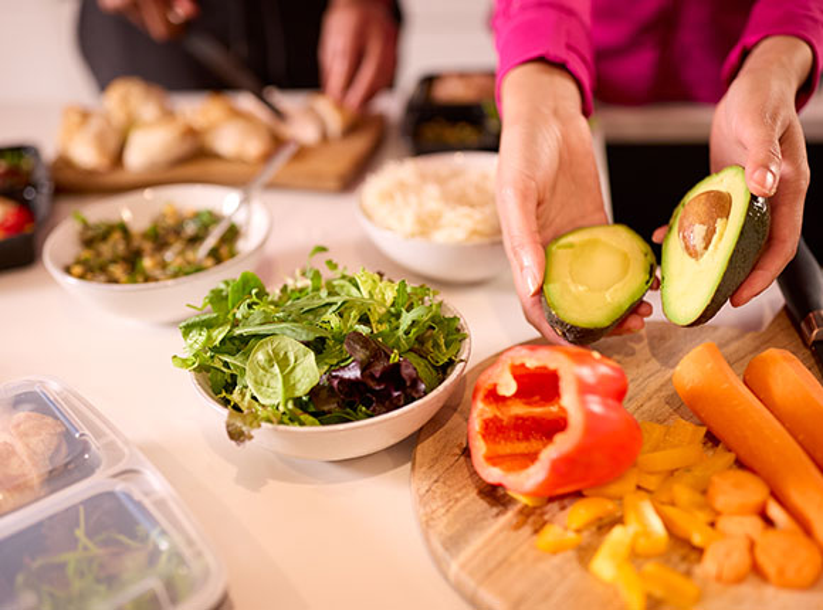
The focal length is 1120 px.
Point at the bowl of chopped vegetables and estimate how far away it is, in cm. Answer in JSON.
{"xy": [324, 361], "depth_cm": 70.6}
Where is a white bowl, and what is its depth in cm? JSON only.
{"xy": [352, 431], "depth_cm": 67.6}
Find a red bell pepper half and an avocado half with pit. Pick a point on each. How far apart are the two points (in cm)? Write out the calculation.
Red bell pepper half: at (551, 420), depth ~ 70.1 cm
Avocado half with pit: at (711, 246), depth ~ 74.0 cm
Gap across the image ~ 15.7 cm
Depth gap = 74.0 - 70.1 = 3.9 cm
Straight-line distance = sqrt(gap across the image**2 + depth gap**2) = sqrt(15.7**2 + 3.9**2) = 16.2 cm
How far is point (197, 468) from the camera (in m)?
0.739
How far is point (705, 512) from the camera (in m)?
0.648
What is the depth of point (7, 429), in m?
0.689
